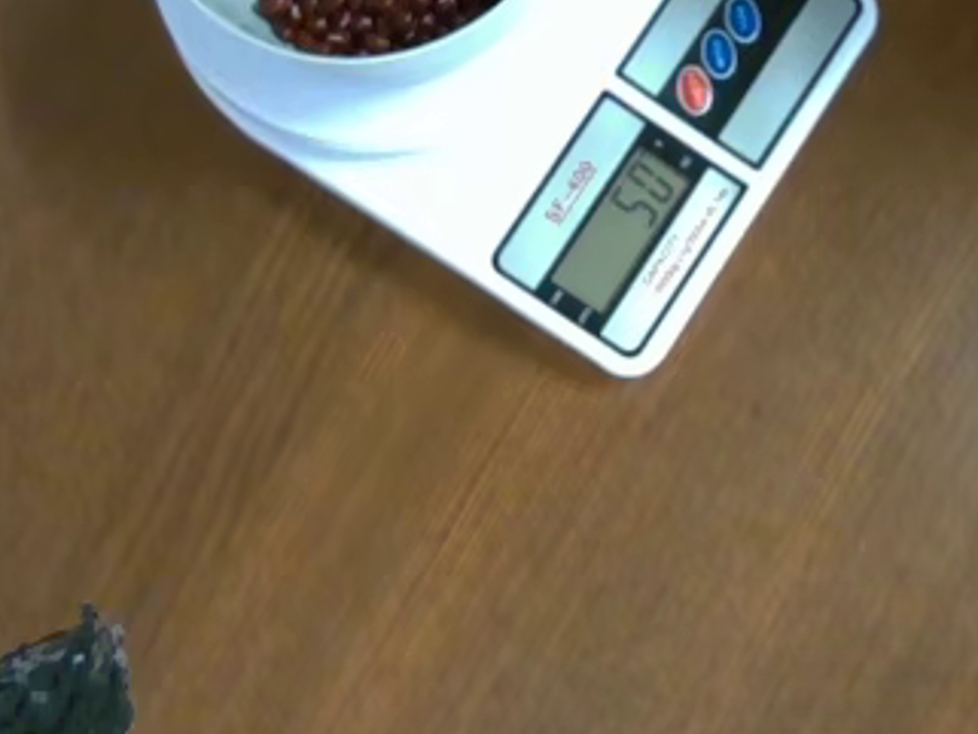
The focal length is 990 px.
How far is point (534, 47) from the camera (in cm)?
30.5
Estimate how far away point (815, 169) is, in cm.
33.4
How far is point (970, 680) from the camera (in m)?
0.32
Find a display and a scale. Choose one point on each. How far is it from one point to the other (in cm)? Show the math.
Display: at (638, 205), depth: about 31.5 cm
Scale: at (623, 120), depth: about 31.6 cm
Offset in the image plane: about 2.8 cm
Depth offset = 31.6 - 31.5 = 0.1 cm
Total distance = sqrt(offset in the image plane^2 + depth offset^2) = sqrt(2.8^2 + 0.1^2) = 2.8 cm
